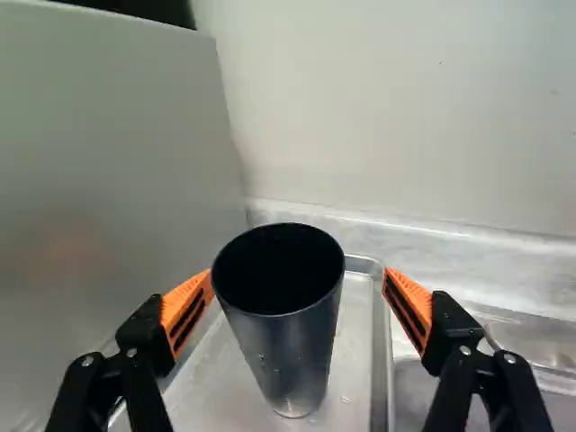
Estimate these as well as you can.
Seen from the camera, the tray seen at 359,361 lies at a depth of 24.0 centimeters.
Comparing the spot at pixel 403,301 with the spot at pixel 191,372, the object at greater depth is the spot at pixel 191,372.
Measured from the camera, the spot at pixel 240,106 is 33.8 centimeters away.
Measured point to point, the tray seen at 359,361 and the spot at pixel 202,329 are 19.4 centimeters apart.
